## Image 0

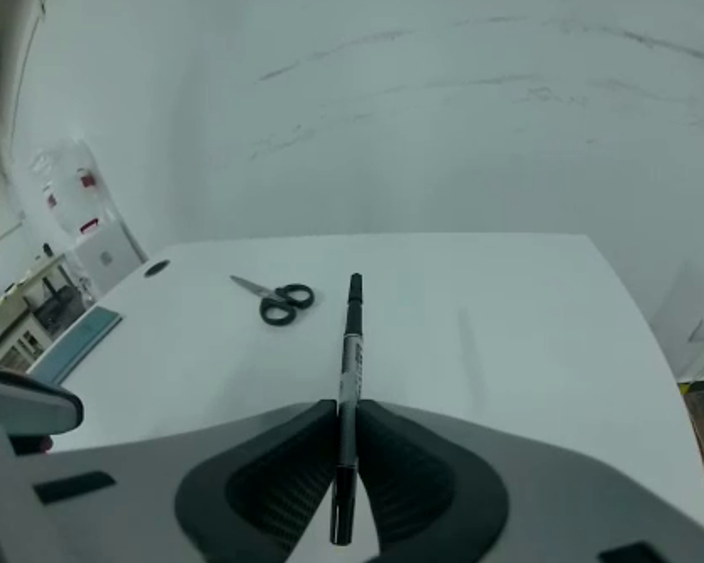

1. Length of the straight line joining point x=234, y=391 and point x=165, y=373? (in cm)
10.5
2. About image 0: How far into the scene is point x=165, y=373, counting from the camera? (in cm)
23.7
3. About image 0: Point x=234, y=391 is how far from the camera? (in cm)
20.8
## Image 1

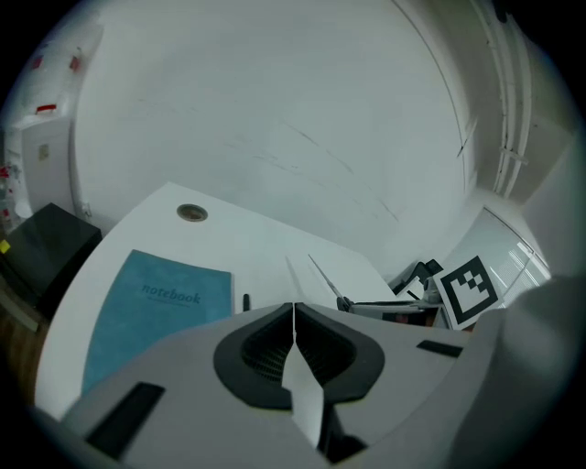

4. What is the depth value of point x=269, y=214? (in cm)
64.8
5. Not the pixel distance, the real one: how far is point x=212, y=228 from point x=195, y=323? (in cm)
19.5
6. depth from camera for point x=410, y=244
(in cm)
124.1
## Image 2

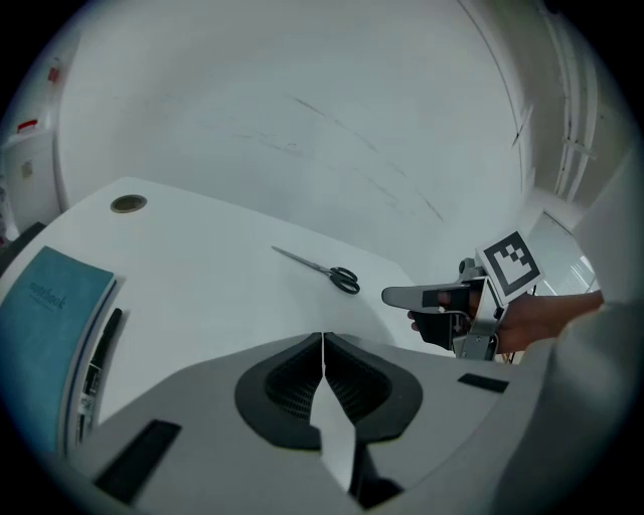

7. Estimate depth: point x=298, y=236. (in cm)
33.7
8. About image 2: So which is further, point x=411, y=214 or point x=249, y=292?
point x=411, y=214
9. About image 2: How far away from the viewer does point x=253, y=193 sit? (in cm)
46.6
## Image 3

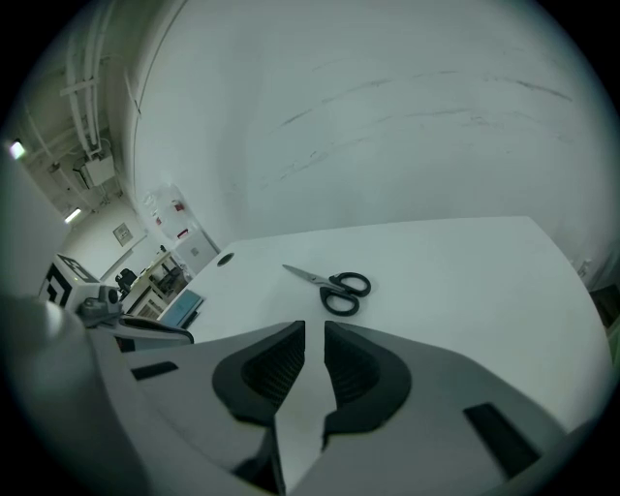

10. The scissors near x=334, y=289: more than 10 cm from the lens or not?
yes
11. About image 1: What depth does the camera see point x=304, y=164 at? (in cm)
55.5
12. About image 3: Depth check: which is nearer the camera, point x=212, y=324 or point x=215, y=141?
point x=212, y=324
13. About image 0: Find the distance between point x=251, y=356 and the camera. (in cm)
23.8
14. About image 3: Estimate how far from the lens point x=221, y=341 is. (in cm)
5.8
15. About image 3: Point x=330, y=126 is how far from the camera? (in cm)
35.0
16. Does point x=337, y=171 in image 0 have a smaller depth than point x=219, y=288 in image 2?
no
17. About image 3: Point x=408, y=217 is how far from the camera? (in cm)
40.9
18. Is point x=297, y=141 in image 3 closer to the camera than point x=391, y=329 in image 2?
no
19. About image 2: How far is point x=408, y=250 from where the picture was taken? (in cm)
85.2
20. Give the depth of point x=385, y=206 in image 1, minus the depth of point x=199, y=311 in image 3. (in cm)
55.1
